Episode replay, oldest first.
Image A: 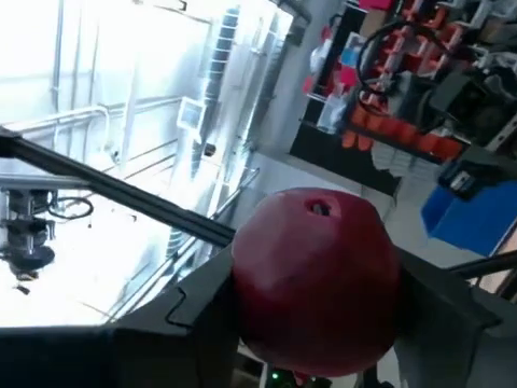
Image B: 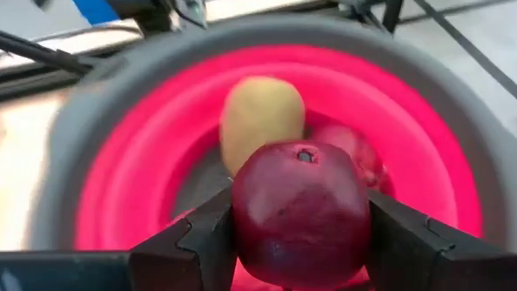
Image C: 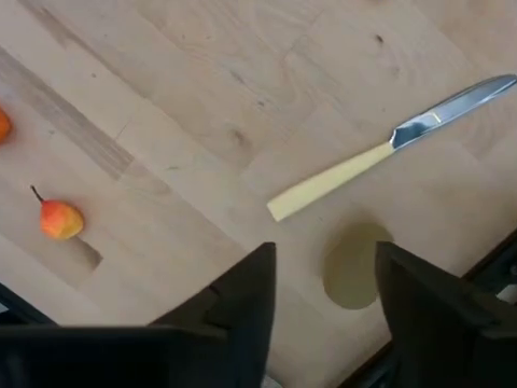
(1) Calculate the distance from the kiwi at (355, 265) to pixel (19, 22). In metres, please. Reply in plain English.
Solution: Roughly 0.33 m in a straight line.
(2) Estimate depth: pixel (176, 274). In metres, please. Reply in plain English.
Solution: Pixel (176, 274) sits about 0.32 m away.
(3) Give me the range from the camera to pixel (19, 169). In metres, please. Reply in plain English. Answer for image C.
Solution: 0.32 m or so.
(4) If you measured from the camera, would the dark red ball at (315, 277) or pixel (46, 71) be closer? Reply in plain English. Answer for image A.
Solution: It's the dark red ball at (315, 277).
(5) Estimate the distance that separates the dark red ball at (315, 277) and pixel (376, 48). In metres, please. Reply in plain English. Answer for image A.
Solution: Approximately 2.15 m.
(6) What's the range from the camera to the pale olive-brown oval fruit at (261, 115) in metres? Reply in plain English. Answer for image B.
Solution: About 0.16 m from the camera.
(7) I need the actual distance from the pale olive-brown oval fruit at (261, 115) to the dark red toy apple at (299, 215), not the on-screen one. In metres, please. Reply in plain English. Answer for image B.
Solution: roughly 0.10 m
